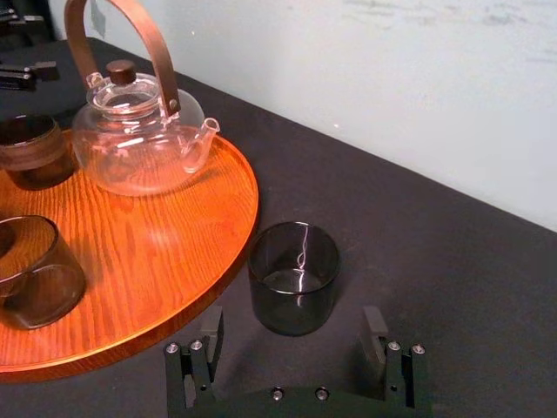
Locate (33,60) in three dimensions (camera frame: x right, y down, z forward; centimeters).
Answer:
(-49.6, -30.9, 68.3)

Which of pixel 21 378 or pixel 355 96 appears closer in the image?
pixel 21 378

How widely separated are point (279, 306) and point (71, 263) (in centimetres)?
16.8

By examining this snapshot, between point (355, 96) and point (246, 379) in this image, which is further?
point (355, 96)

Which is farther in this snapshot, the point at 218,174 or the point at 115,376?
the point at 218,174

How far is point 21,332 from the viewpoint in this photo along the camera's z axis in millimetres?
255

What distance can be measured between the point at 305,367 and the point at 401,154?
280 mm

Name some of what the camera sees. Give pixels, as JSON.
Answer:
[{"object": "glass", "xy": [295, 277]}]

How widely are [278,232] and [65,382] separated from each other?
0.178 m

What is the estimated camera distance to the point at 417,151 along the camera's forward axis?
39.5cm

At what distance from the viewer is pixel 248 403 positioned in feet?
0.391

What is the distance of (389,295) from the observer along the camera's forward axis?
277 millimetres

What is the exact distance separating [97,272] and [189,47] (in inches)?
16.95

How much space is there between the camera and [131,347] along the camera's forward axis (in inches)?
9.32

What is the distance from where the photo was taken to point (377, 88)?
0.387m

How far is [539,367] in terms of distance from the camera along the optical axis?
23.4 cm

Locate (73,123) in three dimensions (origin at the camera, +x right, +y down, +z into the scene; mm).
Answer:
(-214, -94, 352)

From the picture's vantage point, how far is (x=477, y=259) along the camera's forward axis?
11.92 inches
